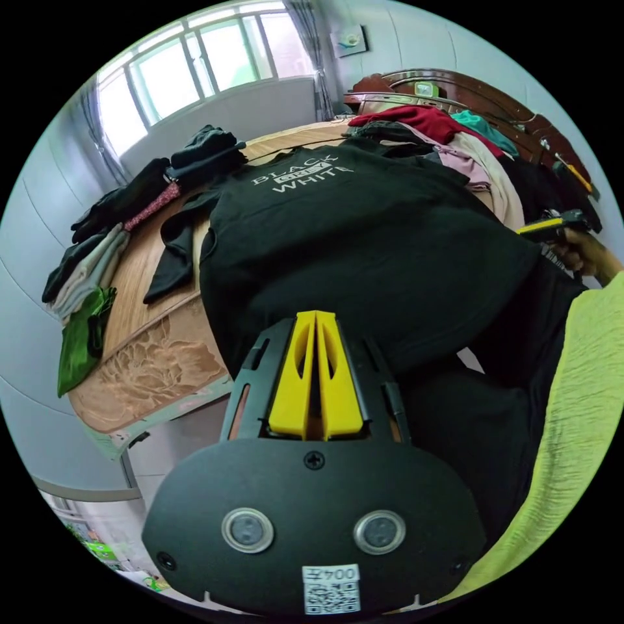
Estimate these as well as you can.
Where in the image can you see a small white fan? This photo doesn't show any small white fan.
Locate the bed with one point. (156, 364)
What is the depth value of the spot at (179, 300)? 30.4 centimeters from the camera.
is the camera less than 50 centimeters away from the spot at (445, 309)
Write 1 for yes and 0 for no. 1
